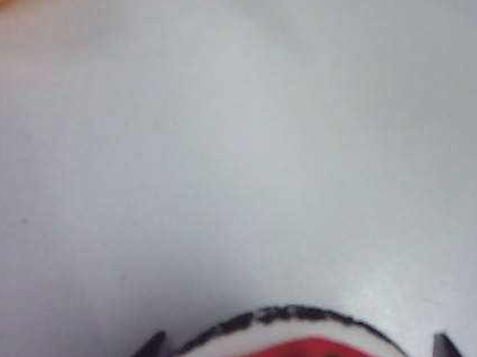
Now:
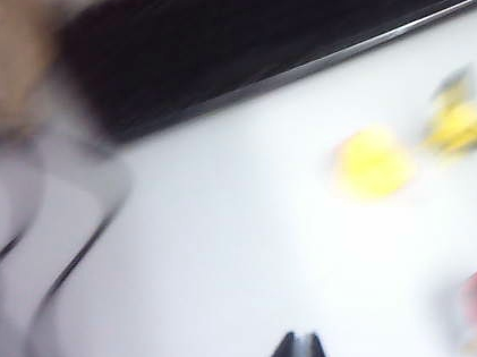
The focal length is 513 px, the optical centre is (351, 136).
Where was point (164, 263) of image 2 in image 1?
out of view
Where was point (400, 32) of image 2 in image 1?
out of view
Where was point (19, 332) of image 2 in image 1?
out of view
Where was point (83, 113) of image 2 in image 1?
out of view
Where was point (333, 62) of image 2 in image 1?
out of view
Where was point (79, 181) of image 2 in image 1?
out of view
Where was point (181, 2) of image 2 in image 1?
out of view
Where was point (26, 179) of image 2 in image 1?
out of view
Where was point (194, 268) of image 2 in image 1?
out of view
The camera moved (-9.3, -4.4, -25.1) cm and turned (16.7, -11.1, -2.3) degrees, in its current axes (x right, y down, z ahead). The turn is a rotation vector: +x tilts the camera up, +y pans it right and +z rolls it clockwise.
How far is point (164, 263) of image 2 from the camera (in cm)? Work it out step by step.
Same point in image 1: out of view, so can't triangulate
Estimated depth ≈ 35.3 cm
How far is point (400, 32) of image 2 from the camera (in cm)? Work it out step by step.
Same point in image 1: out of view, so can't triangulate
Estimated depth ≈ 47.1 cm
